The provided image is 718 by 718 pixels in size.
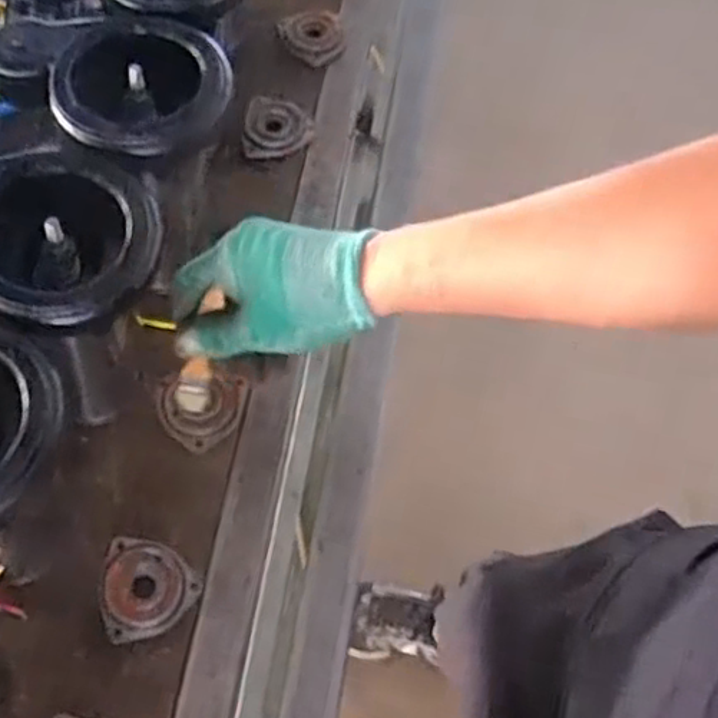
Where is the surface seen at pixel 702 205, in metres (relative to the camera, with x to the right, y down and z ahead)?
(0.153, -0.070, 0.428)

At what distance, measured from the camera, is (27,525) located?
0.57 meters

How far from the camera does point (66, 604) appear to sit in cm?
56.6

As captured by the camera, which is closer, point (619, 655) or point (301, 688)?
point (619, 655)

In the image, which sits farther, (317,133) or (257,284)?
(317,133)

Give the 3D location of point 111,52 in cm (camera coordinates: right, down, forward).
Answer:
(-16.5, -20.3, 55.2)

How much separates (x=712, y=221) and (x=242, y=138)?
43.3 cm

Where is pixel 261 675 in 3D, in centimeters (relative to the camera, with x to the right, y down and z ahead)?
(-13.7, 43.4, 117.8)

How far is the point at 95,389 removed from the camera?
60.5 centimetres

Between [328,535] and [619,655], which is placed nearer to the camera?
[619,655]

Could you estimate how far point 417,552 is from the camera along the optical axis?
1.27 m

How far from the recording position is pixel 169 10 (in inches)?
22.93

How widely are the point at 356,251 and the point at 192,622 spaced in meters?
0.27

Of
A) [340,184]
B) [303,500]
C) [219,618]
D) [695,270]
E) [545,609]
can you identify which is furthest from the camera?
[303,500]

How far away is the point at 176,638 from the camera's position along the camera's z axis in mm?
562

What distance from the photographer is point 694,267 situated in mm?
436

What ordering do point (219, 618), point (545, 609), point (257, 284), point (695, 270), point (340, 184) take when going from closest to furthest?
point (695, 270)
point (257, 284)
point (219, 618)
point (545, 609)
point (340, 184)

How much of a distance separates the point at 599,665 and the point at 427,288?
0.22m

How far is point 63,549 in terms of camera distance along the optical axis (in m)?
0.57

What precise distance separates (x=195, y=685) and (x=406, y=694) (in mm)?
808

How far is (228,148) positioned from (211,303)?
0.861 feet

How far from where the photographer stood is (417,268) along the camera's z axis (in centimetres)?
47.2

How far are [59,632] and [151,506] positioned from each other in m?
0.11
